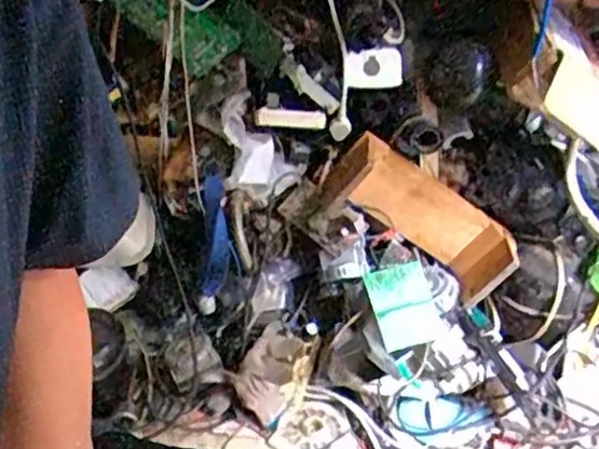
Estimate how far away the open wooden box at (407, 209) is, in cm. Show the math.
Opposite edges: (335, 165), (501, 282)
True size ≈ 32.3 cm
Size in pixels = sqrt((501 - 335)^2 + (282 - 165)^2) = 203 px
Focal length ≈ 720 px
Depth = focal length * true size / size in pixels = 720 * 32.3 / 203 = 114.6 cm
